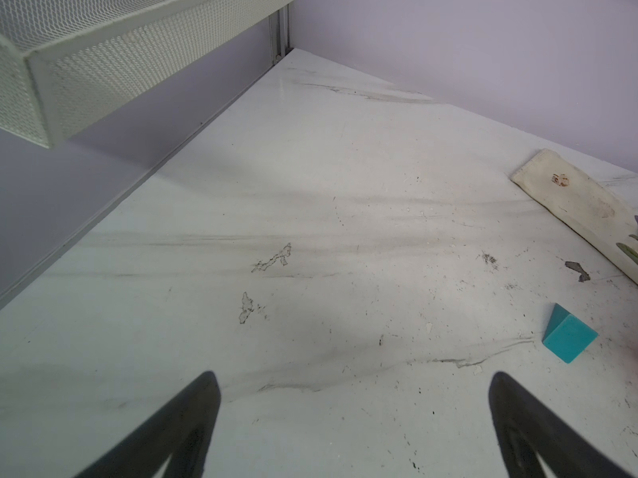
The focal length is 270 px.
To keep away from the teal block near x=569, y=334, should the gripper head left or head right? Left
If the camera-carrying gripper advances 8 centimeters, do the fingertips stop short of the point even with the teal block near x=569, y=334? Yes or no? Yes
